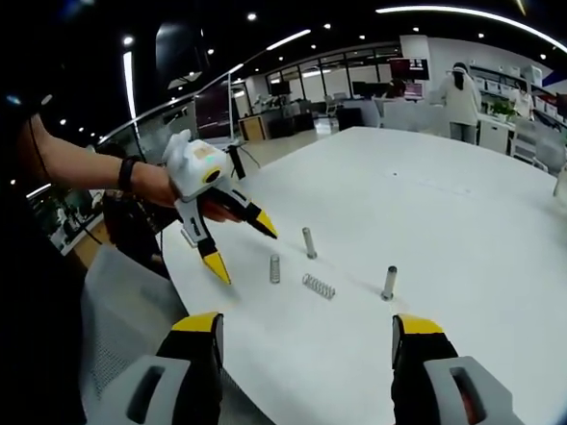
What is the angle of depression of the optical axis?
31°
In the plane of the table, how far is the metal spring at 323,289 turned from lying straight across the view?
47°
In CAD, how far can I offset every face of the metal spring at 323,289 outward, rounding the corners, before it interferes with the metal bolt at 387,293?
6.4cm
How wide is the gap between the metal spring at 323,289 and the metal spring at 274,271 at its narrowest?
3.9cm
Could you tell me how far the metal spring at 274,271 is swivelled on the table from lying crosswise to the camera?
89°
